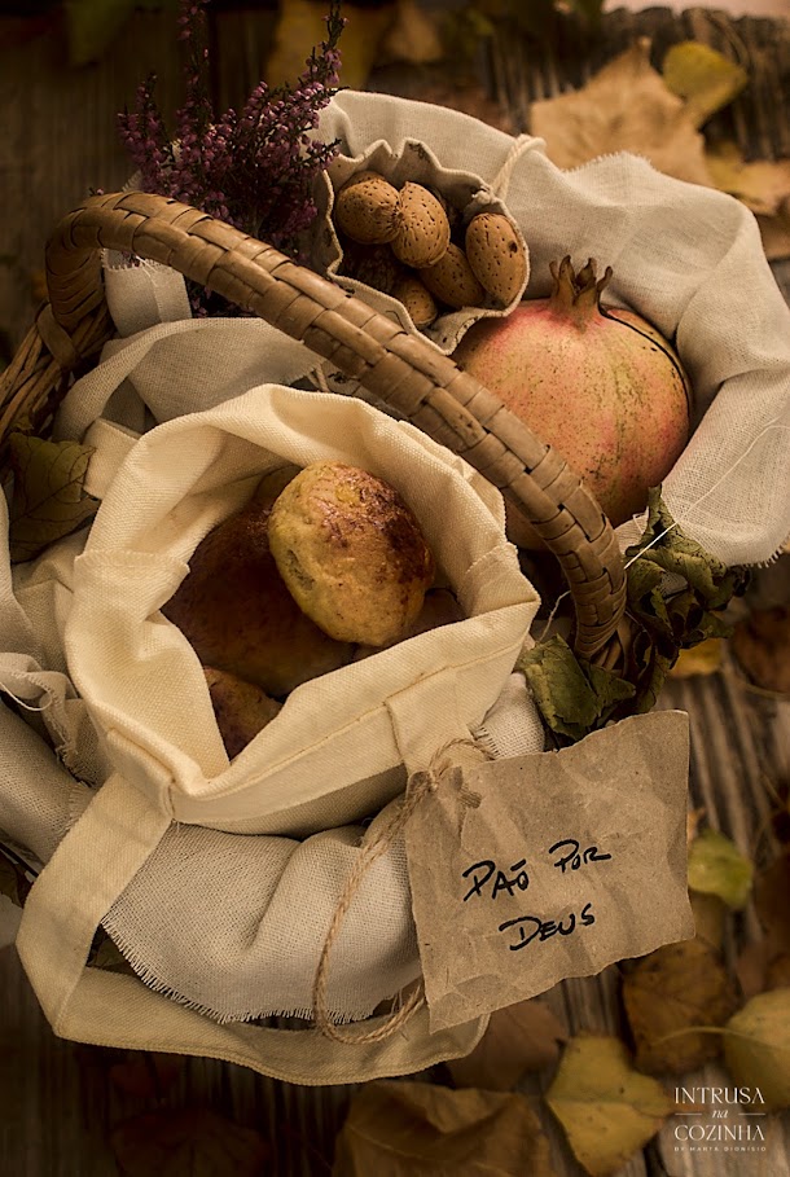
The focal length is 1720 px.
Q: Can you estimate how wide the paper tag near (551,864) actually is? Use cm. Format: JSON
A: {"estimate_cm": 9.1}
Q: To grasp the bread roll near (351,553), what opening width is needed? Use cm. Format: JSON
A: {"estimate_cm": 6.8}
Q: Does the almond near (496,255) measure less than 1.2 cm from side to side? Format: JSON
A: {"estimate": false}
